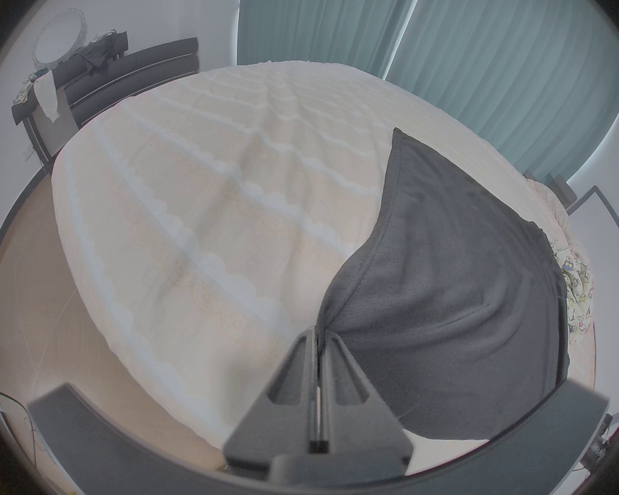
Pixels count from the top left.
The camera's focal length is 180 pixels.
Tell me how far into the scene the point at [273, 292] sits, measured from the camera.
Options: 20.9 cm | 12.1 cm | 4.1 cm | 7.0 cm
12.1 cm
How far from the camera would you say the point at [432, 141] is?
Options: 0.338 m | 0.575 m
0.338 m
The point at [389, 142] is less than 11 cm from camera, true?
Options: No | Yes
No
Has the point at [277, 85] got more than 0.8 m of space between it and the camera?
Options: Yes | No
No
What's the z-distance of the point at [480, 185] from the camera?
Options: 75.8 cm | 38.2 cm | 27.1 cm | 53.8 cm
27.1 cm
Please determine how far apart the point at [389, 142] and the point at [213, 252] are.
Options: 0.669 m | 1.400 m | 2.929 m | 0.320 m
0.320 m
